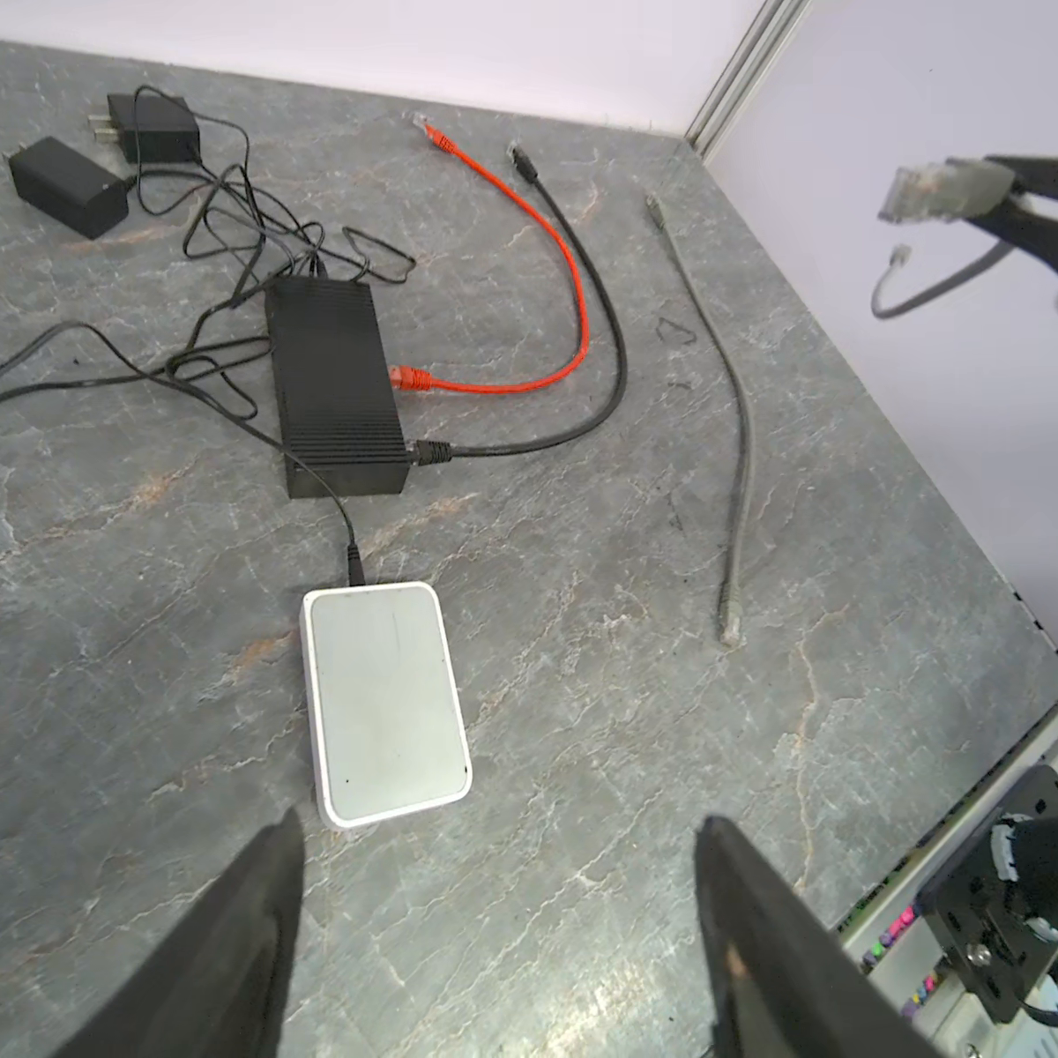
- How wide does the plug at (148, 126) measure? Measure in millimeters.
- 46 millimeters
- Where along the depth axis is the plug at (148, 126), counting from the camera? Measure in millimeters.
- 401 millimeters
